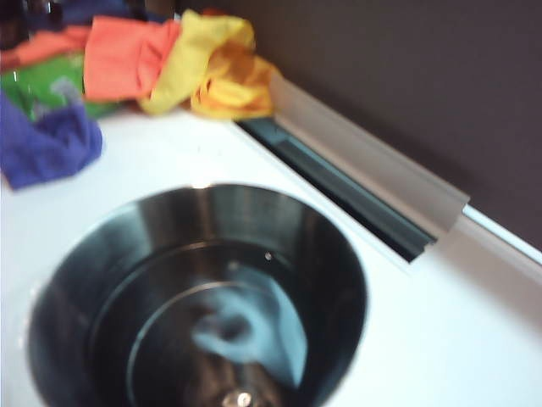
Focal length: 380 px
[INFO] greater camera distance (the surface at (x=419, y=370), the surface at (x=32, y=111)): the surface at (x=32, y=111)
[INFO] the surface at (x=70, y=214) depth (from camera): 43.3 cm
[INFO] spatial distance the surface at (x=20, y=157) to the surface at (x=32, y=111): 10.5 cm
[INFO] the surface at (x=159, y=186) → the surface at (x=231, y=179) length: 9.3 cm
